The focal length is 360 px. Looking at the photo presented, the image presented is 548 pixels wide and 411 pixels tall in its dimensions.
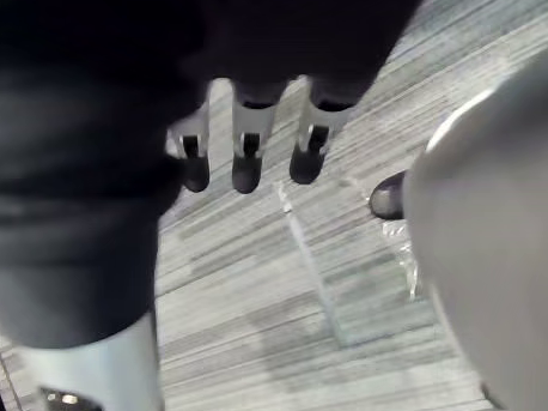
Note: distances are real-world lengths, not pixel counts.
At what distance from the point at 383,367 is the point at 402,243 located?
0.671 feet

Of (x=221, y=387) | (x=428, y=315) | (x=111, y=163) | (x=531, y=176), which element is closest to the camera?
(x=111, y=163)

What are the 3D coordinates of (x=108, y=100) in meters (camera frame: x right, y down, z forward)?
(-0.021, -0.013, 0.045)

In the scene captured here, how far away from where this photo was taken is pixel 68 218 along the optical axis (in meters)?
0.045

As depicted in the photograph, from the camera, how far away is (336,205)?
62.2 cm

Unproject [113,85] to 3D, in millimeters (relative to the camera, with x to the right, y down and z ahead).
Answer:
(-20, -15, 45)

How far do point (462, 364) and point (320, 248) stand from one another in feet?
0.893

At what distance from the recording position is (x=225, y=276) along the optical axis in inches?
27.17

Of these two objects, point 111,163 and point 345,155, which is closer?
point 111,163

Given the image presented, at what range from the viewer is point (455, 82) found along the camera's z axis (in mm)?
570

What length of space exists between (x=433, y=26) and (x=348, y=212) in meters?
0.284

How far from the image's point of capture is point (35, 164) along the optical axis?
4.2cm

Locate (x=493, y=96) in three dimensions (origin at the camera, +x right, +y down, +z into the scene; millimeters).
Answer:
(88, -43, 165)

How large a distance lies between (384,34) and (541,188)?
80 millimetres

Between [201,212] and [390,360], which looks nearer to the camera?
[390,360]

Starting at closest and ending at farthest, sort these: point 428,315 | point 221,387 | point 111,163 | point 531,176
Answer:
point 111,163
point 531,176
point 428,315
point 221,387

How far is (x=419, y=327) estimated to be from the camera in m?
0.577

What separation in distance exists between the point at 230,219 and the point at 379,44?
620 millimetres

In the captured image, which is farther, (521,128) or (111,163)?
(521,128)

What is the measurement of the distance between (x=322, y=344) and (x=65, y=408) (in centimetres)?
62.2

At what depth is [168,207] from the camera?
0.190ft

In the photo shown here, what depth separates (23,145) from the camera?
0.041 meters

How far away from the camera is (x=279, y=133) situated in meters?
0.658
